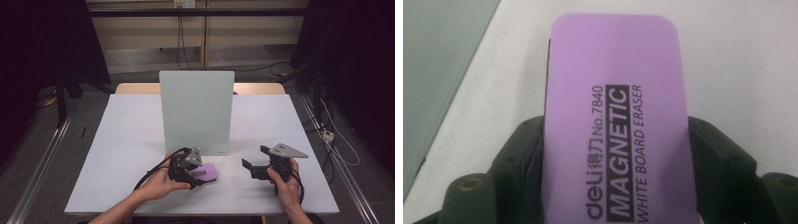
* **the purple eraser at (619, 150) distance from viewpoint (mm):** 78
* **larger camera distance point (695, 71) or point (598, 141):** point (695, 71)
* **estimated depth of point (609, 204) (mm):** 72
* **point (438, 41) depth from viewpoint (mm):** 111
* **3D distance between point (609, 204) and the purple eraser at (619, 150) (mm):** 16
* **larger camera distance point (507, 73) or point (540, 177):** point (507, 73)
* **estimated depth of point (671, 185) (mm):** 77
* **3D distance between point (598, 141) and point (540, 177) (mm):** 20
